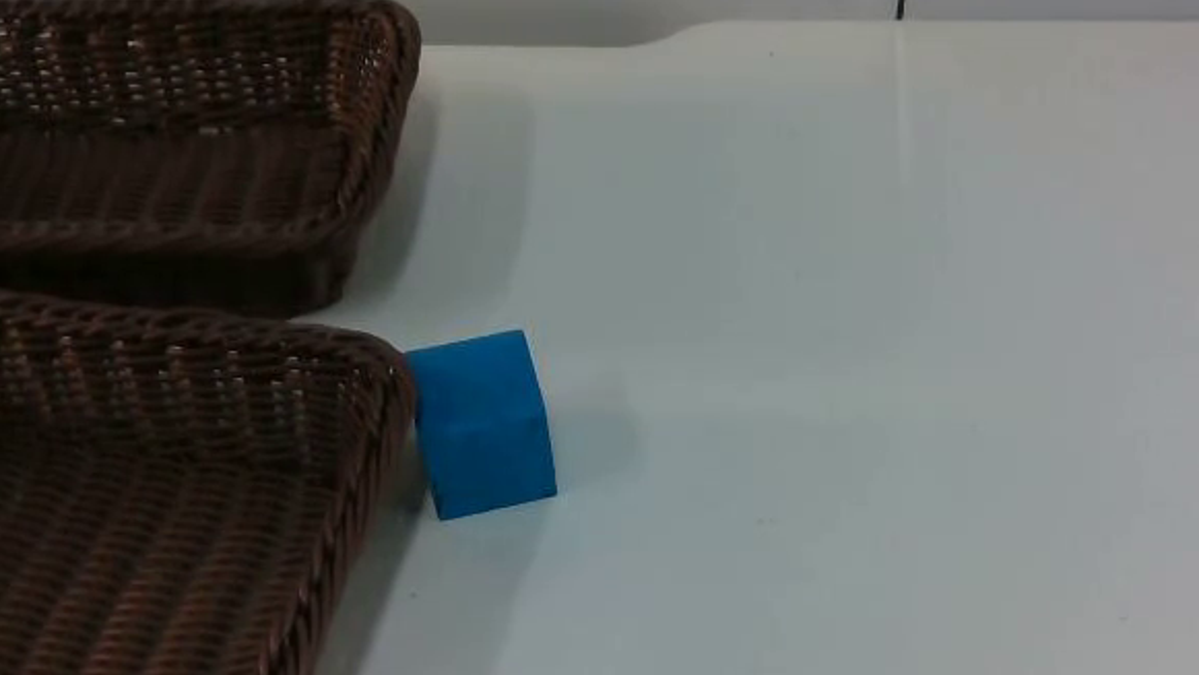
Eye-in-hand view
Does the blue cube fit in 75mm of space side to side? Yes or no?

Yes.

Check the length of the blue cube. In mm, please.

Approximately 68mm.

